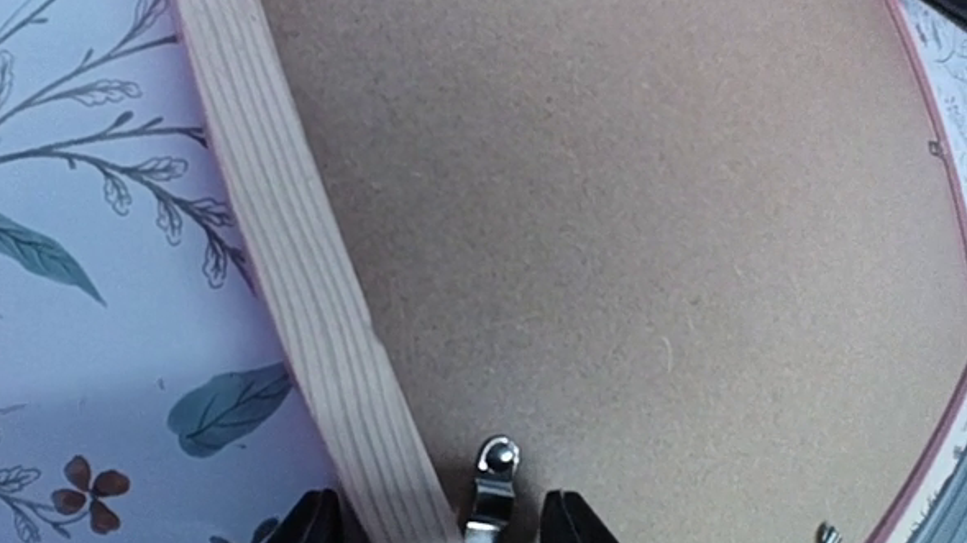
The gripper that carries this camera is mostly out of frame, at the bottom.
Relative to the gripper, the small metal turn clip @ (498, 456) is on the right.
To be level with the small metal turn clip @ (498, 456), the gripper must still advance 12 millimetres.
